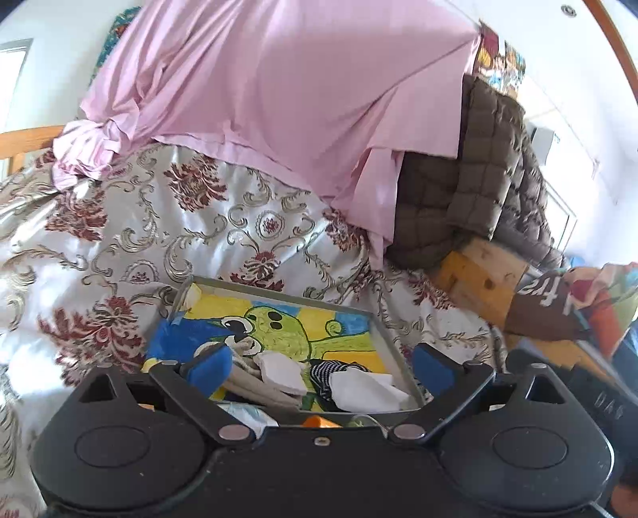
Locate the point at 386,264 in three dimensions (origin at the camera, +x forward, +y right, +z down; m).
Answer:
(0.801, 0.173, -0.027)

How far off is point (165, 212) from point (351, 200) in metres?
0.52

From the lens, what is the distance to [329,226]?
0.70m

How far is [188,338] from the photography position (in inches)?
14.93

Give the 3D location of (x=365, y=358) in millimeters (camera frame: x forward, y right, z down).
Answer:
(491, 72, 142)

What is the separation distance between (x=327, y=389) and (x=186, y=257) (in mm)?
332

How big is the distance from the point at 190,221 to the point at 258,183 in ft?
0.69

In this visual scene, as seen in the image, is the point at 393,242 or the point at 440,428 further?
the point at 393,242

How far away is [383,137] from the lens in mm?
768

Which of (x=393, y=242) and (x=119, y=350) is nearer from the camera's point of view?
(x=119, y=350)

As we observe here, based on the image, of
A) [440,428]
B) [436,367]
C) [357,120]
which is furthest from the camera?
[357,120]

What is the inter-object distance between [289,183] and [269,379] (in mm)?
567

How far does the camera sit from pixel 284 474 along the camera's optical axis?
0.157 feet

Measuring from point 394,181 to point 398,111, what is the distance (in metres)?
0.24

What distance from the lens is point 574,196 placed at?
134.0 centimetres

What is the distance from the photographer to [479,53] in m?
0.94

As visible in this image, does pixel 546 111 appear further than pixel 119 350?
Yes

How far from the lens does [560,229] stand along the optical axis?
5.209 ft

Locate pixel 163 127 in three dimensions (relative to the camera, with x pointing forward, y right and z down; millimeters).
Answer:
(753, -500, -461)

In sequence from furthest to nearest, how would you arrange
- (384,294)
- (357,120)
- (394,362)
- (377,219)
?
(357,120)
(377,219)
(384,294)
(394,362)

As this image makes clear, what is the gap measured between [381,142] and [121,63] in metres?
0.94

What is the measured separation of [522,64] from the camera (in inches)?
40.64

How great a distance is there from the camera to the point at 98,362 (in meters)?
0.24
